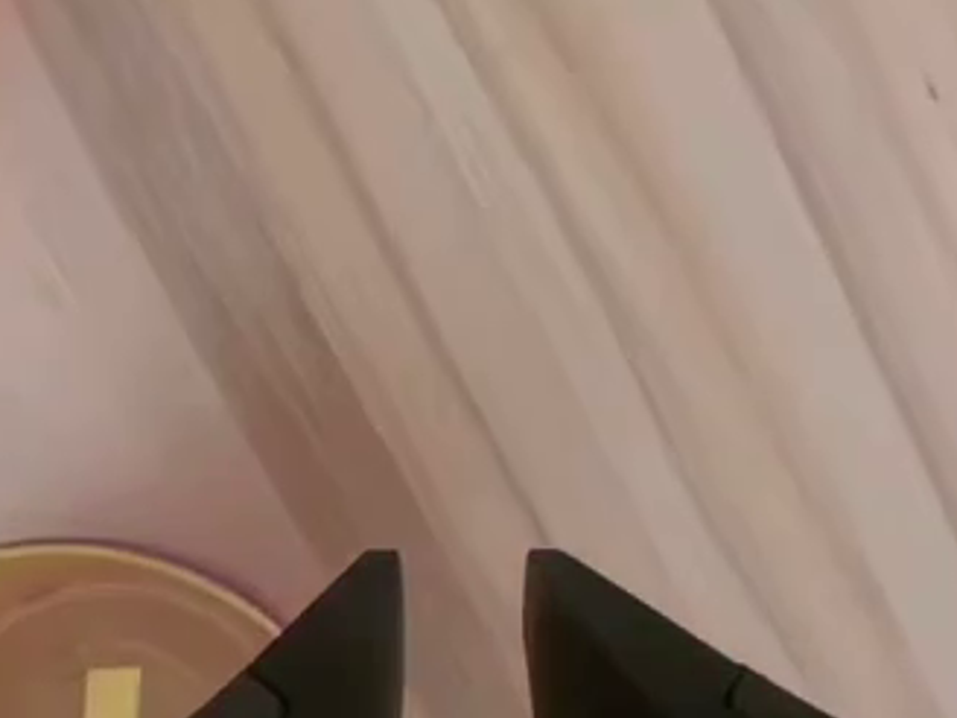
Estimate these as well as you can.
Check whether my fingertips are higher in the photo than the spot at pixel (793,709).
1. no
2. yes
2.
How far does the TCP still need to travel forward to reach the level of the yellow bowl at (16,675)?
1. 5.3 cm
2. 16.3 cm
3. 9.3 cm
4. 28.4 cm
3.
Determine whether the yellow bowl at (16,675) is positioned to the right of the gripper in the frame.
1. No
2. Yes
1.
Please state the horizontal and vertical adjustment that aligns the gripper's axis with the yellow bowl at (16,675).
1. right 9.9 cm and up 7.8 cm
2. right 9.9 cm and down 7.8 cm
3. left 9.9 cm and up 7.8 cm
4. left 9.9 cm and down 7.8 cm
4.
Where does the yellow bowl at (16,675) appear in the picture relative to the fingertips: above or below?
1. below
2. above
1.
